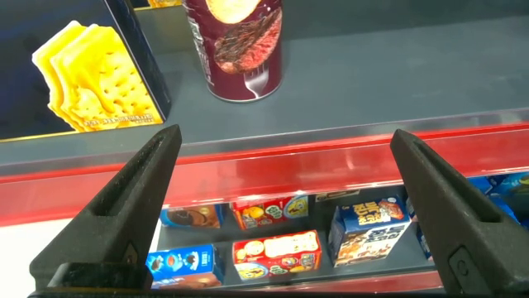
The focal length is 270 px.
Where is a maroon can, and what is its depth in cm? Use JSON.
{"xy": [235, 25], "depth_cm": 17.0}
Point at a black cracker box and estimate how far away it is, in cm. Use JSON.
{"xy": [83, 85], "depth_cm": 17.3}
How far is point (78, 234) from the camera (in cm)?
7.2
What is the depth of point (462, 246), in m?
0.078
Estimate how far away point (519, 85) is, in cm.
21.4
